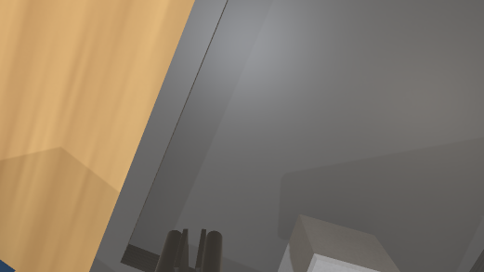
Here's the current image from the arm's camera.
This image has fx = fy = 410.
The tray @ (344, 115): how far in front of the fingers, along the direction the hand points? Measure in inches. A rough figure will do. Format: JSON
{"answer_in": 1}

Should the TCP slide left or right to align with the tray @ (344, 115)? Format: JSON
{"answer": "right"}

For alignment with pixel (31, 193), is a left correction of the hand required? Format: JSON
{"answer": true}

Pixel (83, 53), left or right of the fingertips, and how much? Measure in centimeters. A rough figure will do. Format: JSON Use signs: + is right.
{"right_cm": -3}

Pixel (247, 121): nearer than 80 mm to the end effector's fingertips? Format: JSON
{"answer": true}

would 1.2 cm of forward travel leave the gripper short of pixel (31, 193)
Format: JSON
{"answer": true}

